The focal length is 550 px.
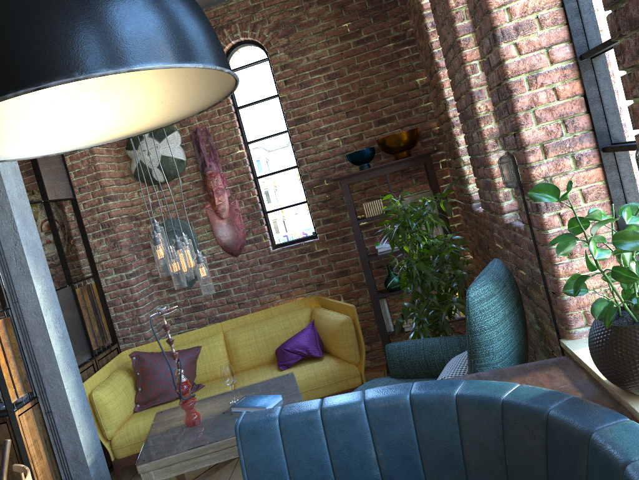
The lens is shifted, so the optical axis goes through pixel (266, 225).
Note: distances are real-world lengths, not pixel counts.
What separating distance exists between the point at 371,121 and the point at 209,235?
166 cm

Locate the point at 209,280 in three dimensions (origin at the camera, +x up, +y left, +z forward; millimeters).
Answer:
(-322, 334, 3215)

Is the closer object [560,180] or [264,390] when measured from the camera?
[560,180]

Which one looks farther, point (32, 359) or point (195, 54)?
point (32, 359)

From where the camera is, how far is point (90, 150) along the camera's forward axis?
4524mm

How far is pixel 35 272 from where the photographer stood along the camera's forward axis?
11.4 ft

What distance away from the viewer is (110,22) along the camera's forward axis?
2.40ft

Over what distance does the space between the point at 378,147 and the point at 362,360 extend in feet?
5.52

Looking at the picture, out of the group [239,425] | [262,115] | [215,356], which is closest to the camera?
[239,425]

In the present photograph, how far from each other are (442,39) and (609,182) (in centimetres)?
146

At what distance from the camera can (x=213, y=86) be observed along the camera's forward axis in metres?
1.09

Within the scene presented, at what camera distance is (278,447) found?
2.12 m

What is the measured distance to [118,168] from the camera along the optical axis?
4836mm

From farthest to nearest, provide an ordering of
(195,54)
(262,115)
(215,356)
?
(262,115) > (215,356) > (195,54)

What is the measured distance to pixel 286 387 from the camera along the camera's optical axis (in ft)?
11.1

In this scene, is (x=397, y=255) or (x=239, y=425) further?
(x=397, y=255)

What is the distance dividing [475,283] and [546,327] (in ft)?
1.57

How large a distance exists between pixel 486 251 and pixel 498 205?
81 cm

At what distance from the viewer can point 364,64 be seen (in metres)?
4.38

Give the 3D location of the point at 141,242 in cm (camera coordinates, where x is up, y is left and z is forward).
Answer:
(-15, 112, 490)

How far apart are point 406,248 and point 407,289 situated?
26 cm

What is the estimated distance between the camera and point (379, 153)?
444 centimetres

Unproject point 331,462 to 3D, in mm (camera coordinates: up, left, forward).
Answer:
(-888, -244, 2064)
